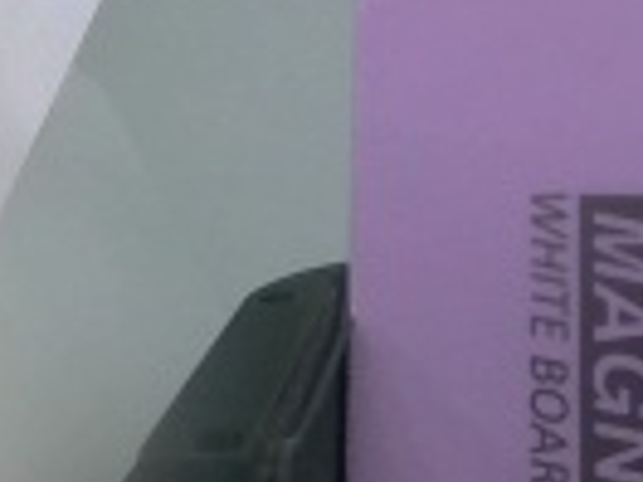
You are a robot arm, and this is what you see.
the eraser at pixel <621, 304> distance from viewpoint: 80 mm
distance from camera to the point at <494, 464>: 79 mm
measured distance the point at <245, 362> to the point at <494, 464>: 20 mm
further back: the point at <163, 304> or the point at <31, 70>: the point at <31, 70>
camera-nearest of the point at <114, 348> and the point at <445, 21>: the point at <445, 21>
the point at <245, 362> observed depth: 80 mm
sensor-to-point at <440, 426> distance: 80 mm
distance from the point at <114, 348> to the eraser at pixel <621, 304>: 195 mm
